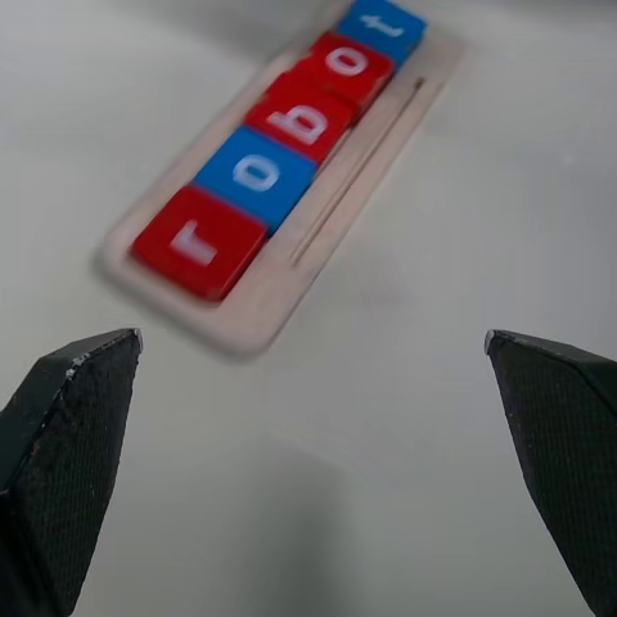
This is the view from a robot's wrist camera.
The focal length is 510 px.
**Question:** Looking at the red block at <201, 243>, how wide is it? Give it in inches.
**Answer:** 1.2 in.

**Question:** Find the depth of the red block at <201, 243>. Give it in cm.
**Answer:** 15.1 cm.

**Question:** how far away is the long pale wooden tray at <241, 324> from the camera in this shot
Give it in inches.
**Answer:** 5.8 in.

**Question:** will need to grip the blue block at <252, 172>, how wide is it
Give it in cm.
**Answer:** 3.1 cm.

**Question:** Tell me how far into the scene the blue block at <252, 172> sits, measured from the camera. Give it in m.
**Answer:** 0.165 m.

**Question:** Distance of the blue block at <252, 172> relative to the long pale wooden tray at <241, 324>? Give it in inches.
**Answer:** 2.0 in.

